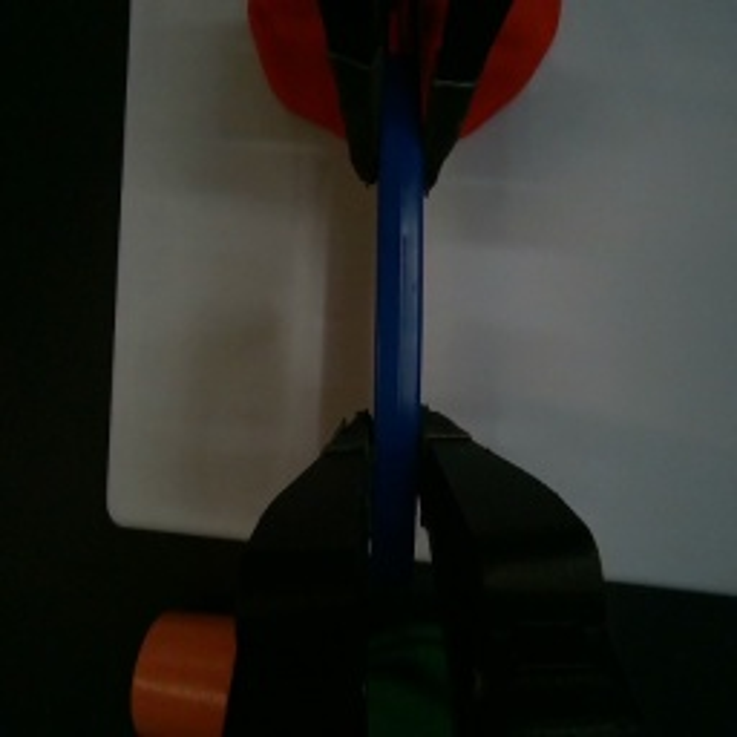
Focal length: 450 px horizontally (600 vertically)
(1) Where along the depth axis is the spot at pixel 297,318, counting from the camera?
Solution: 17.5 centimeters
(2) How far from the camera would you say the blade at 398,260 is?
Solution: 12.1 centimeters
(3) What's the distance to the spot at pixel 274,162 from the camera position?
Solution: 17.7 centimeters
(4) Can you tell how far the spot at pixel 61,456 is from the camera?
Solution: 19.2 centimeters
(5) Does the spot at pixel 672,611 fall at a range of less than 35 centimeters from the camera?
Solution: yes
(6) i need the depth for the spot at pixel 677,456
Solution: 16.8 centimeters
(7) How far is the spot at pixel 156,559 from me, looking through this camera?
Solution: 18.9 centimeters
